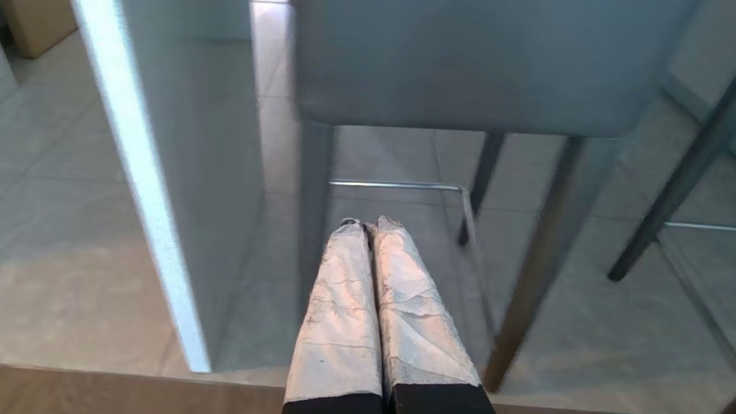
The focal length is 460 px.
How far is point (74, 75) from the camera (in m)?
1.854
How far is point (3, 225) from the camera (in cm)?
118.6
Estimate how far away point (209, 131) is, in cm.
76.8
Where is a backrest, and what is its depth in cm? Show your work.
Pixel: (526, 66)
Opposite edges: (295, 68), (662, 68)
Apparent size = 662 - 295 = 367 px
Real size ≈ 37.4 cm
Distance = focal length × real size / apparent size = 460 × 37.4 / 367 = 46.9 cm
